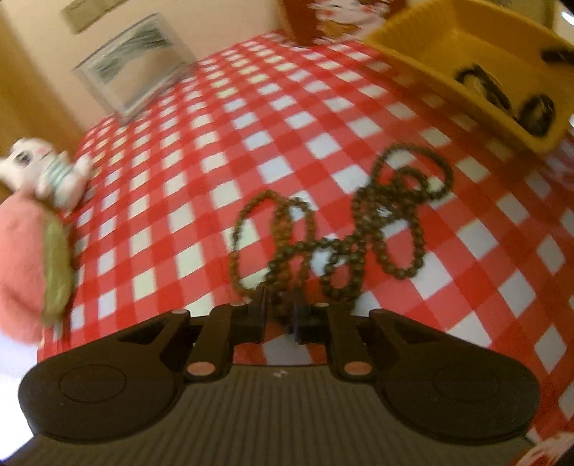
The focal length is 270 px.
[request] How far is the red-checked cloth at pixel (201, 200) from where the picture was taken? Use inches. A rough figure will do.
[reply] 9
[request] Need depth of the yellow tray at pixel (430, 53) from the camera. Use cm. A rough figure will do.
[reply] 27
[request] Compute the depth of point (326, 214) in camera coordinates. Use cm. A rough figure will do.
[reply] 19
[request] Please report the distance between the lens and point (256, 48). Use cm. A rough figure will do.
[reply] 48
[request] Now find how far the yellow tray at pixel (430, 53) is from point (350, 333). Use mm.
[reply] 384
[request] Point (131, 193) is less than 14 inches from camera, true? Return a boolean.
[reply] True
